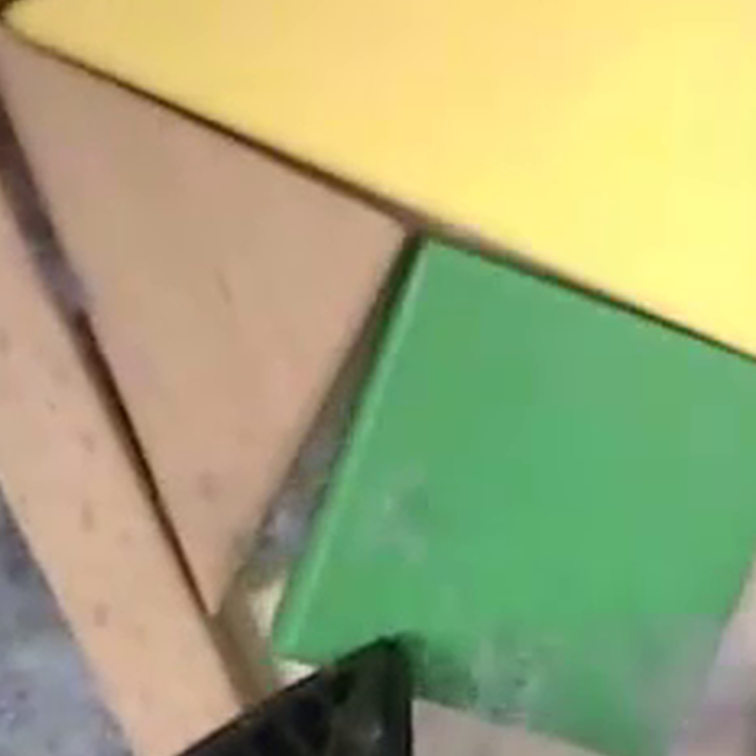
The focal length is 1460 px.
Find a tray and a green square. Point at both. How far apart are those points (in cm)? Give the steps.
Tray: pixel (40, 394), depth ≈ 11.2 cm
Green square: pixel (562, 491), depth ≈ 12.1 cm
Offset across the image ≈ 4.1 cm
Depth offset = 12.1 - 11.2 = 0.9 cm
Straight-line distance = √(offset across the image² + depth offset²) = √(4.1² + 0.9²) = 4.2 cm
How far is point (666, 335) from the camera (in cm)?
11.7
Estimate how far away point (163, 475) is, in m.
0.115
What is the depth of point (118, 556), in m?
0.116
